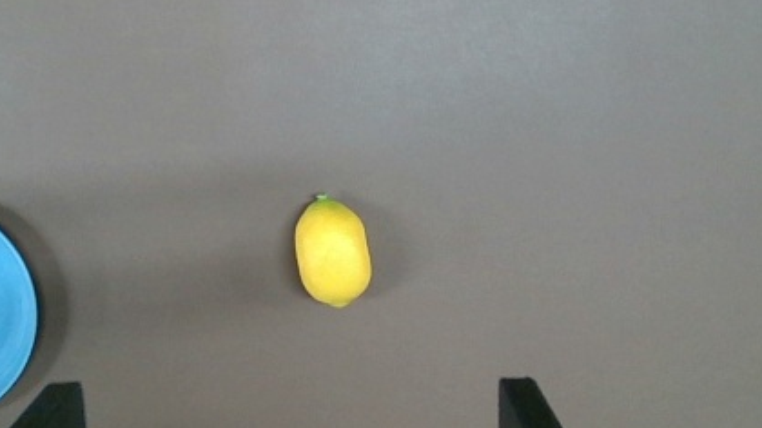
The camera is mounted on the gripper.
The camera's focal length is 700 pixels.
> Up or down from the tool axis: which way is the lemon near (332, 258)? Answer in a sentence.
In gripper coordinates, pointing straight at the lemon near (332, 258) requires the gripper to move down.
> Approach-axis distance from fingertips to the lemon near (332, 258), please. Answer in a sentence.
The forward distance from the fingertips along the gripper's axis to the lemon near (332, 258) is 15.1 in.
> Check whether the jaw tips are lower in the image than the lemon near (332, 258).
Yes.
